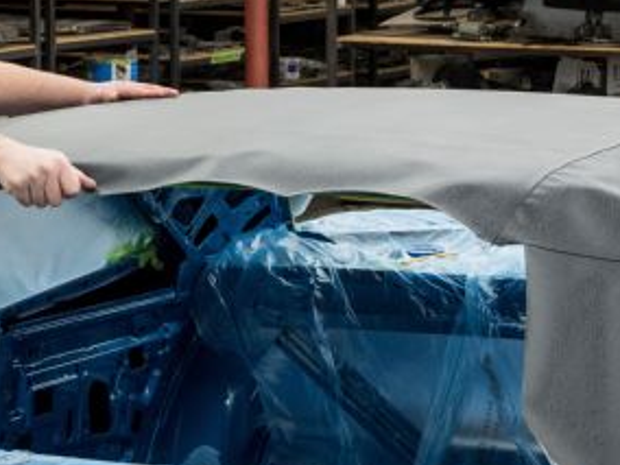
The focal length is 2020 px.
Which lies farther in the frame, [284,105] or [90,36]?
[90,36]

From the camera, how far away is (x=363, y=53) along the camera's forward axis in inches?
508

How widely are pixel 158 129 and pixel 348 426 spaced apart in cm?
67

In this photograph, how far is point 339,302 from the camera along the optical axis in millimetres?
3344

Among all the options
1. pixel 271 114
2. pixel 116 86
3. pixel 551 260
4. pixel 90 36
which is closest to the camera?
pixel 551 260

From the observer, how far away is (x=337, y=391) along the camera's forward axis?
10.6 ft

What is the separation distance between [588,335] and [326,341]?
1.08m

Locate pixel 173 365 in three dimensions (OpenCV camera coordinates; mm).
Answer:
(-230, 225, 3401)

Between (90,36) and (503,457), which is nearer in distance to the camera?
(503,457)

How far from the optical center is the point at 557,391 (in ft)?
7.34

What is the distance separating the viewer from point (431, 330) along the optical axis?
3253 mm

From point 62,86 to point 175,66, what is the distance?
26.1ft

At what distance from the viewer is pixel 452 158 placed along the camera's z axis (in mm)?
2485

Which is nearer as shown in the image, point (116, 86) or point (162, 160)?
point (162, 160)

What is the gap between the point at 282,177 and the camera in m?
2.50

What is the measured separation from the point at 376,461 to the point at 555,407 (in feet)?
3.22

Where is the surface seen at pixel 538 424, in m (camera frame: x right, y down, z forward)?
(0.25, 0.21, 2.23)

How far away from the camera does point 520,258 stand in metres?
3.40

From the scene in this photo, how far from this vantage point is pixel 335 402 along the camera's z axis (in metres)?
3.22

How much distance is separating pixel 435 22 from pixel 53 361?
7.76 m

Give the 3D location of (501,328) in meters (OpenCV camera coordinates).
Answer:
(0.30, 0.15, 3.19)

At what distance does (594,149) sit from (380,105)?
0.53 m

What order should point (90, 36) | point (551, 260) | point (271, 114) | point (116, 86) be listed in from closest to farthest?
1. point (551, 260)
2. point (271, 114)
3. point (116, 86)
4. point (90, 36)
